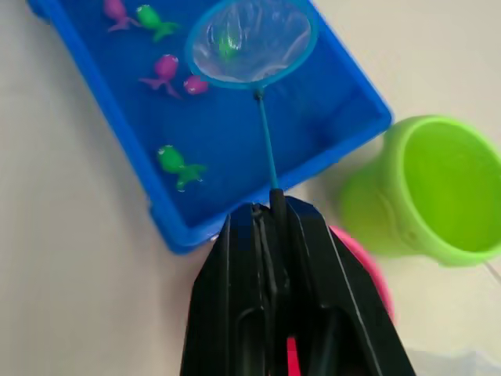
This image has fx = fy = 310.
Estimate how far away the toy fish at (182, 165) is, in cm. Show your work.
Actual size ≈ 3.4 cm
Edges: (167, 146), (193, 180)
Apparent size = √((193 − 167)² + (180 − 146)²) = 43 px
Distance from the camera = focal length × actual size ÷ apparent size = 310 × 3.4 ÷ 43 = 24.5 cm
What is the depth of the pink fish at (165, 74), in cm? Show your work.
Actual size ≈ 2.7 cm
Edges: (161, 85), (172, 56)
Apparent size = √((172 − 161)² + (85 − 56)²) = 31 px
Distance from the camera = focal length × actual size ÷ apparent size = 310 × 2.7 ÷ 31 = 27.0 cm
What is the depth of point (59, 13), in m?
0.220
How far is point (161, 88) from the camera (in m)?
0.266
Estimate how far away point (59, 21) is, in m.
0.219
